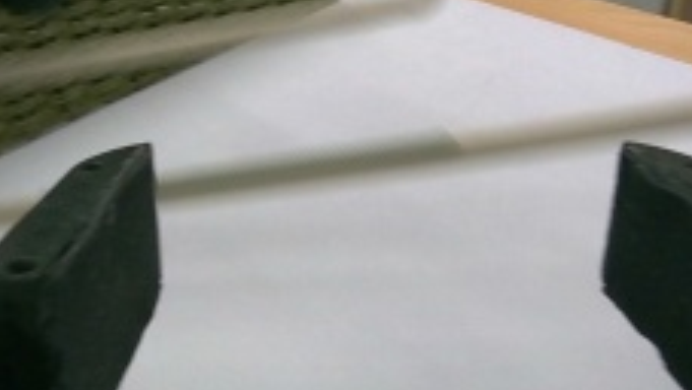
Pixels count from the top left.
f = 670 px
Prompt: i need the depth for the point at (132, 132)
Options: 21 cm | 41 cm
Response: 41 cm

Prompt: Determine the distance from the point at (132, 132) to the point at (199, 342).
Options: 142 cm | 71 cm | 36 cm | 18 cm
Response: 18 cm

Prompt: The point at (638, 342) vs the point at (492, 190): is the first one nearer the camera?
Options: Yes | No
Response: Yes

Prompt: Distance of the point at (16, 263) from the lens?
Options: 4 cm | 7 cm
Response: 7 cm

